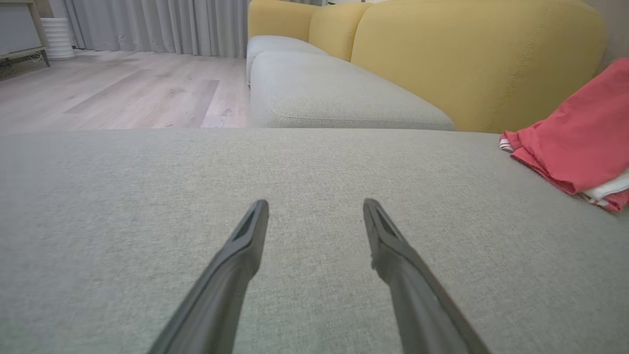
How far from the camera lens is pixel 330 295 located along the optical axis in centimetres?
14.6

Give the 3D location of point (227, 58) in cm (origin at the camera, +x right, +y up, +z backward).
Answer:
(-110.1, 162.7, -299.2)

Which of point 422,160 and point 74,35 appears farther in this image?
point 74,35

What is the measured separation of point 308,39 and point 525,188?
8.464 ft

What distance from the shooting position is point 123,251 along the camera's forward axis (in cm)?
15.1

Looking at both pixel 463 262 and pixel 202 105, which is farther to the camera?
pixel 202 105

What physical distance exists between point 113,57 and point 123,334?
3.397m

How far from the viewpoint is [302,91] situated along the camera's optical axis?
637 mm

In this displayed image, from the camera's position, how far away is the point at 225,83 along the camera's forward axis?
76.99 inches

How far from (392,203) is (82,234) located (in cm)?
24.1

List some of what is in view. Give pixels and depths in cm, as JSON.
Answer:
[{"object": "garment", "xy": [579, 142], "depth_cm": 30.4}]

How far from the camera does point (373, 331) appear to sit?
13.3 centimetres

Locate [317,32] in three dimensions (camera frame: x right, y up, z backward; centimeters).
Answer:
(2.3, 135.6, -208.3)

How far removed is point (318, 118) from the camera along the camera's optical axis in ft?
1.807

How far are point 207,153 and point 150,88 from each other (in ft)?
6.106

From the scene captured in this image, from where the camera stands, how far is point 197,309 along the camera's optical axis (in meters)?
0.057

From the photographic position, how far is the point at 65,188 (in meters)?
0.195

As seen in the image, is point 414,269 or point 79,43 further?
point 79,43
